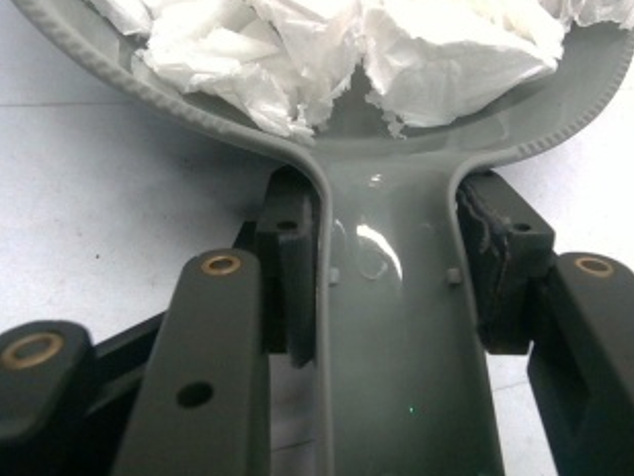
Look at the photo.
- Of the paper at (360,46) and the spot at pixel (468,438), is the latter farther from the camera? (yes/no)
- No.
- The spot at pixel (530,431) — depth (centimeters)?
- 10.8 cm.
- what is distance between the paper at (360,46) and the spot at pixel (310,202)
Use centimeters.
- 3.7 cm.
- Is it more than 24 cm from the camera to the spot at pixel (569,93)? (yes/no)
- No.
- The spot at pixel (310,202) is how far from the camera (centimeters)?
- 8.4 cm.
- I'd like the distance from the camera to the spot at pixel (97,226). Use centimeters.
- 10.8 cm.
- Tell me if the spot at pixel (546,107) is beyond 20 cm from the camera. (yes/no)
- No.
